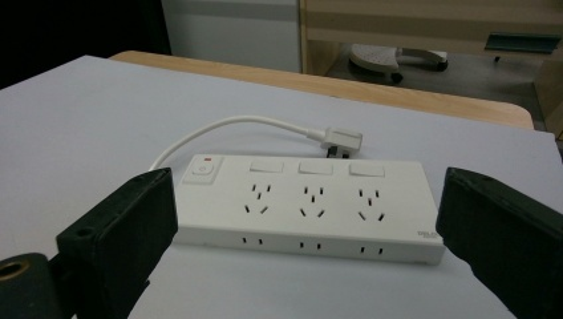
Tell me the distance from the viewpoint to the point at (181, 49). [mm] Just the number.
1765
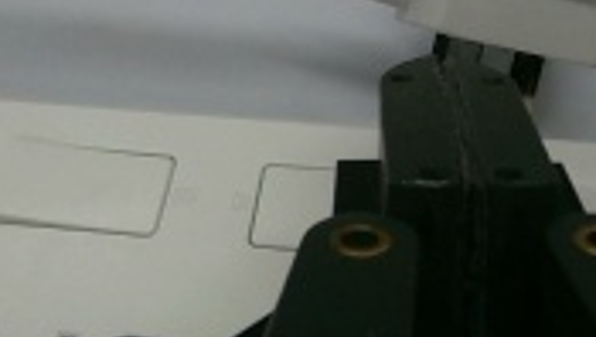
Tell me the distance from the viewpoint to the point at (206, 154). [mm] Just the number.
123
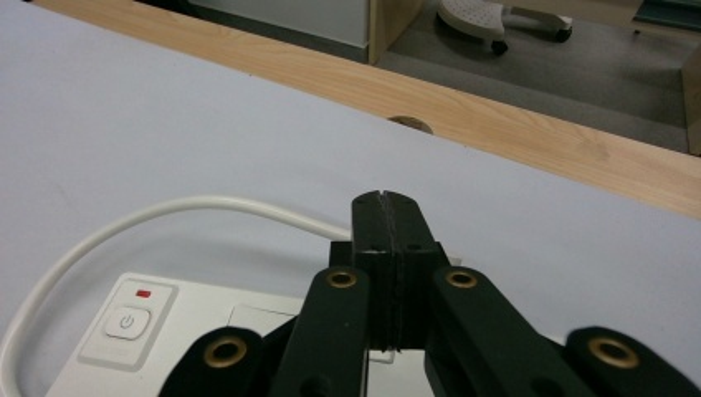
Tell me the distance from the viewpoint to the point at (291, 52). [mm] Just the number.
400
